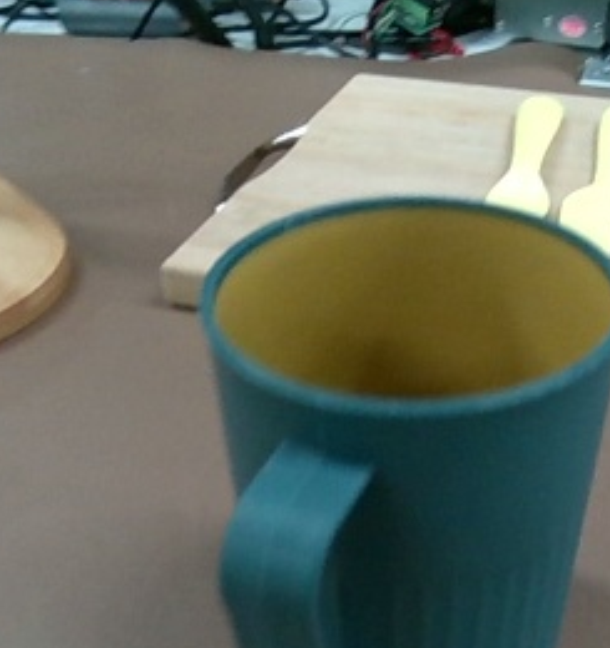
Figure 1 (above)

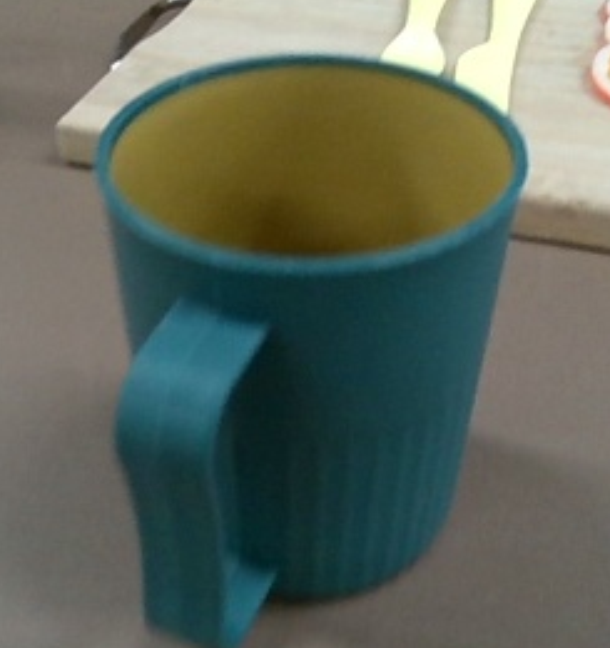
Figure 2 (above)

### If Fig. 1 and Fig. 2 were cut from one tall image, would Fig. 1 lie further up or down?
Up

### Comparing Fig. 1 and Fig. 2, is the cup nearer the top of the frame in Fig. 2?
Yes

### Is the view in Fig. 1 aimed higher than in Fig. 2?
Yes

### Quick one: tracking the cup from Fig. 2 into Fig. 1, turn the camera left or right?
Right

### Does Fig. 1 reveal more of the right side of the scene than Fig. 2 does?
No

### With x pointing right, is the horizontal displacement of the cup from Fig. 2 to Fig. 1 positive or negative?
Positive

